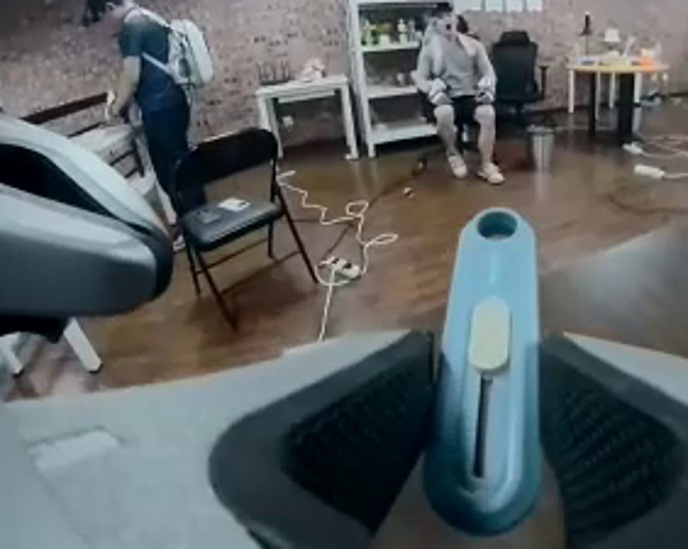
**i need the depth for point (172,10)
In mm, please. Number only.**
3011

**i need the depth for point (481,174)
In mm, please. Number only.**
2547

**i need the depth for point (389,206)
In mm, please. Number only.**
2448

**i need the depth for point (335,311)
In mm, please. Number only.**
1704

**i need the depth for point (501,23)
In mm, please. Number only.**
3092

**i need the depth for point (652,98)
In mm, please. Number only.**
3556

